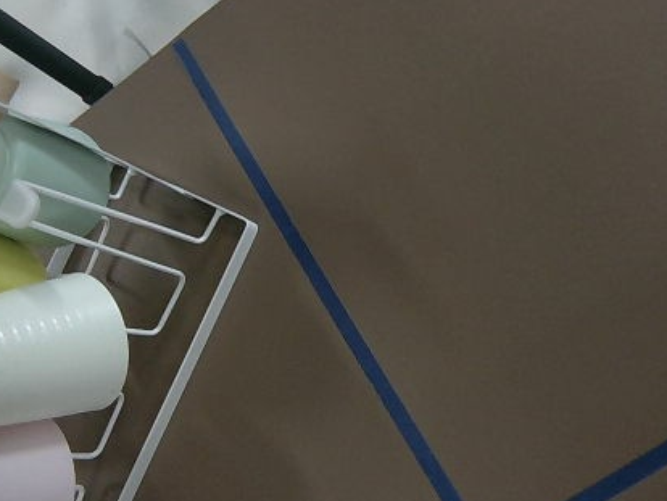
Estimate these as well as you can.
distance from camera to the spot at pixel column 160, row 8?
0.675m

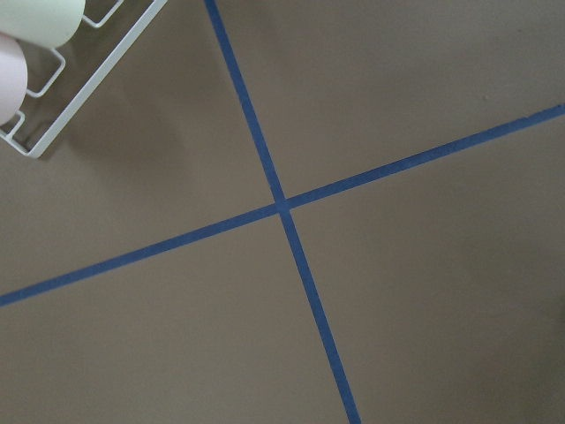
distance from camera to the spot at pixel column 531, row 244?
0.363m

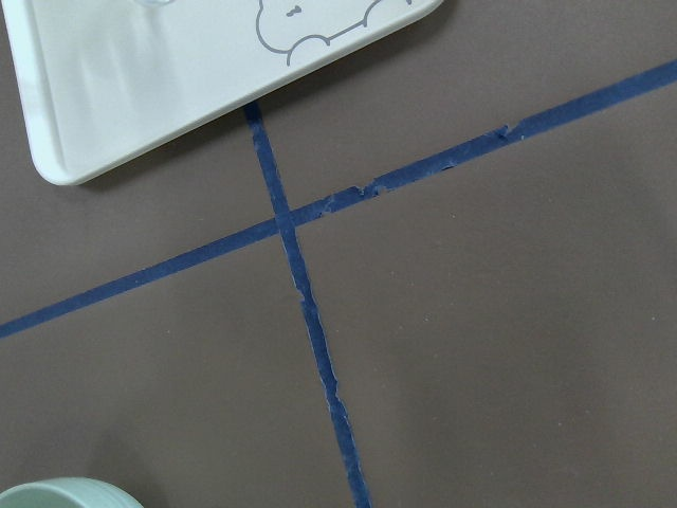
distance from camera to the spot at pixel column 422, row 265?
0.265m

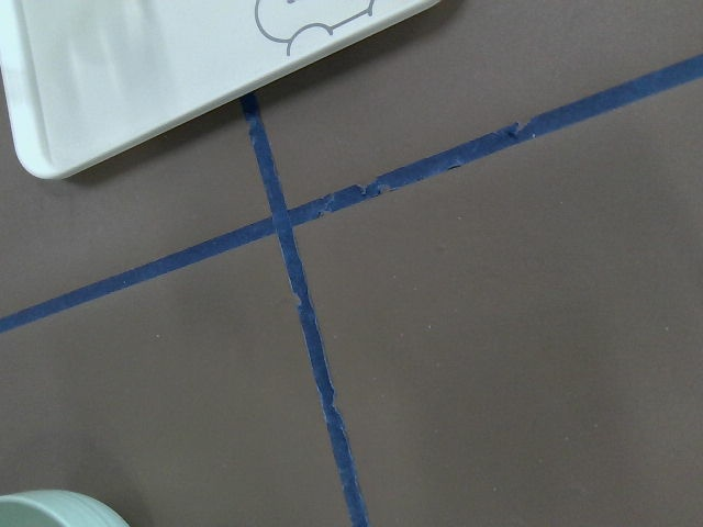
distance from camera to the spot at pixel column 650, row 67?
0.230m

